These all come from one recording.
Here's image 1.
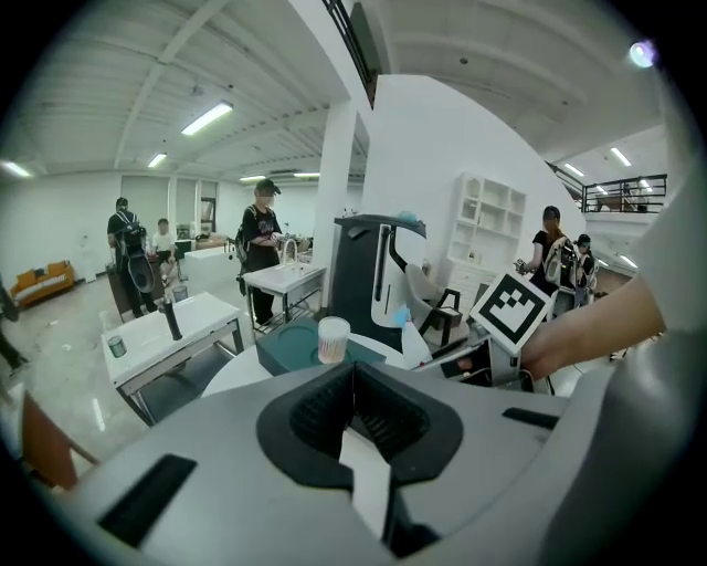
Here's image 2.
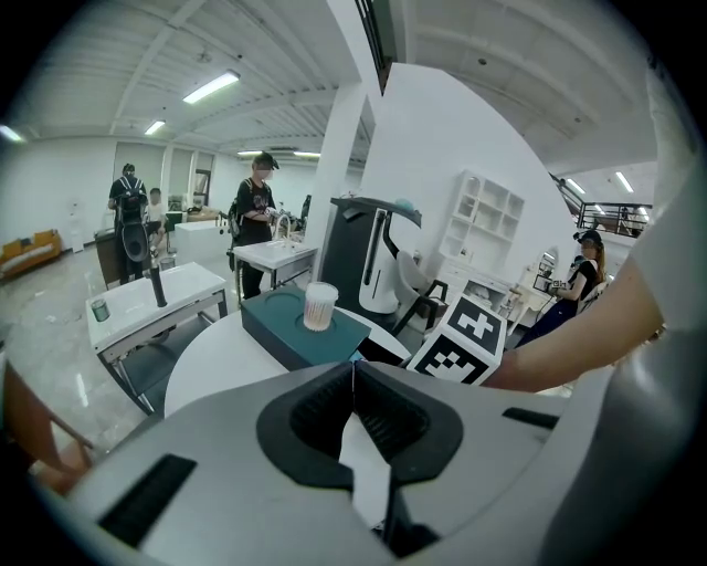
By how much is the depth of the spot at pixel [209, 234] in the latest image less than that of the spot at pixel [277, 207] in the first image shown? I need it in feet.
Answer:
13.0 ft
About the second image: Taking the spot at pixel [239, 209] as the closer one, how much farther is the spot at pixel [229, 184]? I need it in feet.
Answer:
12.4 ft
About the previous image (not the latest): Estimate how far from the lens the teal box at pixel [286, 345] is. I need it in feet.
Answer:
1.1 ft
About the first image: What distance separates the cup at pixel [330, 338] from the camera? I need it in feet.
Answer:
0.9 ft
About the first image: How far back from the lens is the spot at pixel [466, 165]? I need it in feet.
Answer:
6.6 ft
